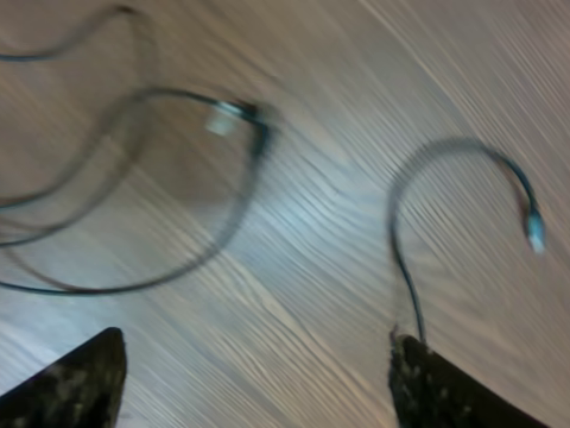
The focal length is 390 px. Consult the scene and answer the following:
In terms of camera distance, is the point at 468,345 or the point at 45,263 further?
the point at 468,345

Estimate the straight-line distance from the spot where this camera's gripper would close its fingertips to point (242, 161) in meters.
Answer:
0.220

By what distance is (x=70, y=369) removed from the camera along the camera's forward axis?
0.068 meters

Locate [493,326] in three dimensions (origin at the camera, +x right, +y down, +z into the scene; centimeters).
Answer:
(19.0, 10.3, 36.2)

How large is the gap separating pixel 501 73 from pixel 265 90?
0.632ft

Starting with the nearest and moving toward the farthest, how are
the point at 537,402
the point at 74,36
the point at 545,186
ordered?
the point at 74,36, the point at 545,186, the point at 537,402

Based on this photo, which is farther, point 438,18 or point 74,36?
point 438,18

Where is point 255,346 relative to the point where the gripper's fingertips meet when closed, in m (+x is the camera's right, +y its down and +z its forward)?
(-0.019, 0.080, 0.235)

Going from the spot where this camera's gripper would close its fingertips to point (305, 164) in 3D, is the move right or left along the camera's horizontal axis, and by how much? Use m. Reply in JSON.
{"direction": "right", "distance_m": 0.022}

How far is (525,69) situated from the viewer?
12.66 inches

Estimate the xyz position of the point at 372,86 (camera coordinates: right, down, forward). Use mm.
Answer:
(68, -100, 305)

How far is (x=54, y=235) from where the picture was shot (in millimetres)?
288

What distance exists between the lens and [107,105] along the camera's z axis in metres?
0.277

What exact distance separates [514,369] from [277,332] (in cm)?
23.3

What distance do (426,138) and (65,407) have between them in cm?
31.2

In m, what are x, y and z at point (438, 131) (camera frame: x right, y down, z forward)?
(0.124, -0.067, 0.320)

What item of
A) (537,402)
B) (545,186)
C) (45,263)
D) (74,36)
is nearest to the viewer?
(74,36)

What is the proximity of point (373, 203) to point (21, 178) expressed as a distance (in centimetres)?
27.5

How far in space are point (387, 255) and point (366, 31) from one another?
0.179 m

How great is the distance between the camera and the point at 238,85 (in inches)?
11.39

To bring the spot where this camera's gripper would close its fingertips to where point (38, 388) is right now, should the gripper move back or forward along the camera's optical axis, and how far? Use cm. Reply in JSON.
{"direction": "back", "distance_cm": 3.4}

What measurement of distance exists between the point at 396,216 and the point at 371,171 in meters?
0.044

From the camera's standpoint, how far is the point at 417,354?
83 millimetres

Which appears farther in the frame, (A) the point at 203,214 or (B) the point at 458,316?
(B) the point at 458,316

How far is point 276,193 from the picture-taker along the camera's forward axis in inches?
12.16

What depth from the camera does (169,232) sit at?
301 millimetres

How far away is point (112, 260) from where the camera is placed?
0.299m
